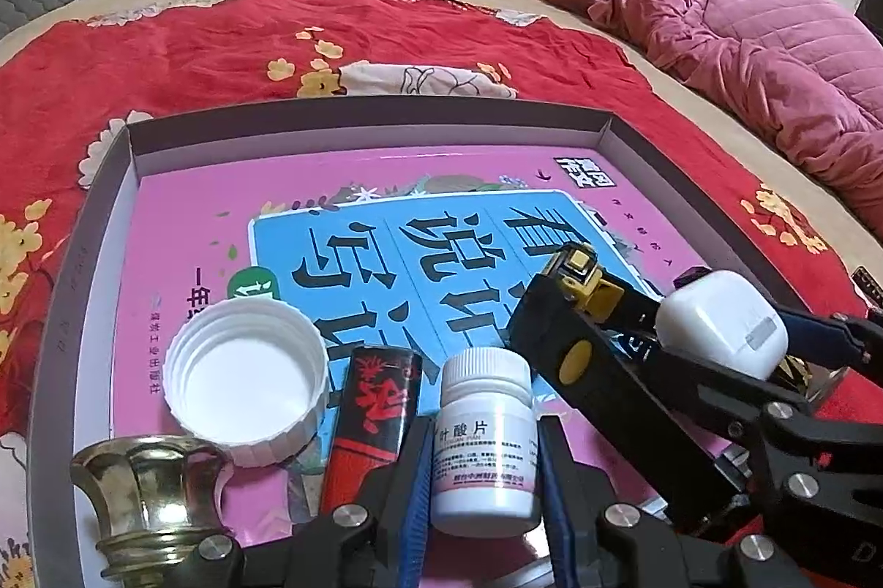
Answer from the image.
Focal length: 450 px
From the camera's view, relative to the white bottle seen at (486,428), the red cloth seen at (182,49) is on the left.
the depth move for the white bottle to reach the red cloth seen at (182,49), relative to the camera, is farther
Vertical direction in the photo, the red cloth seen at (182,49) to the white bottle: down.
